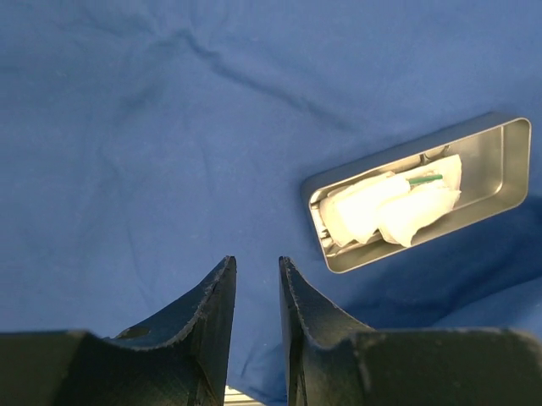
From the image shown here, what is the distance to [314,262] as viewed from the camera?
31.9cm

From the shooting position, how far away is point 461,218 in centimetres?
31.1

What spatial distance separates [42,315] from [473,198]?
414 mm

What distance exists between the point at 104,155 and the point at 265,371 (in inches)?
10.88

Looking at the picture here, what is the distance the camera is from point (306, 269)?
32.0 centimetres

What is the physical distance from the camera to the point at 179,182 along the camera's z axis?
0.865 ft

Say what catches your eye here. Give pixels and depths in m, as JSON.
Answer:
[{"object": "tray", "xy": [513, 173], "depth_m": 0.307}]

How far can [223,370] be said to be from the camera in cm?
10.8

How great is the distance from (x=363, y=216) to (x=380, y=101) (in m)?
0.097

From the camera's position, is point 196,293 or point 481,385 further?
point 196,293

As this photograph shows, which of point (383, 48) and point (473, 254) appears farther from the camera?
point (473, 254)

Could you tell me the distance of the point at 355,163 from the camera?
28.3cm

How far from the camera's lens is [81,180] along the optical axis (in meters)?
0.248

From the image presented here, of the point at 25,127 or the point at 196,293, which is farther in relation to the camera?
the point at 25,127

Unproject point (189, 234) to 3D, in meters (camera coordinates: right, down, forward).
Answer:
(-0.075, 0.025, 0.283)

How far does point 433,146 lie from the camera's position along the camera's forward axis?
0.270 metres

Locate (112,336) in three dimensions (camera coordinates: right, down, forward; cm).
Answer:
(-15.3, 12.2, 30.5)

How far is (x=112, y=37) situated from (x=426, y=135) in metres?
0.258
